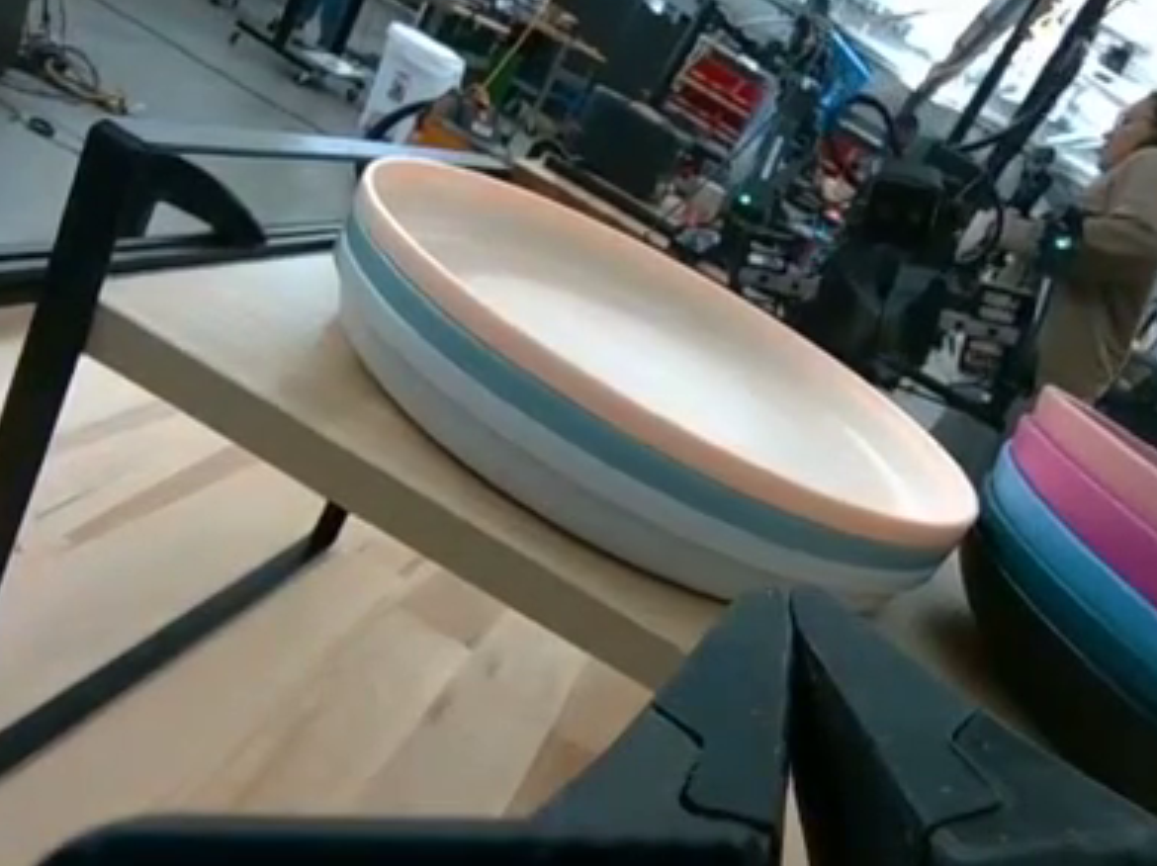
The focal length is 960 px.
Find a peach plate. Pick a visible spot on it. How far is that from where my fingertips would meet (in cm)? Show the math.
Where the fingertips would meet: at (798, 632), depth ≈ 11.0 cm
Peach plate: at (633, 336), depth ≈ 34.8 cm
Forward = object depth - fingertip depth = 34.8 - 11.0 = 23.8 cm
Right of the fingertips ≈ -3.7 cm
Down from the fingertips ≈ -6.5 cm
Distance = sqrt(forward^2 + right^2 + down^2) = sqrt(23.8^2 + (-3.7)^2 + (-6.5)^2) = 24.9 cm
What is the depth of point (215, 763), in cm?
29.6
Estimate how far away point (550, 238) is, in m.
0.334
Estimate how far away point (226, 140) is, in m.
0.204
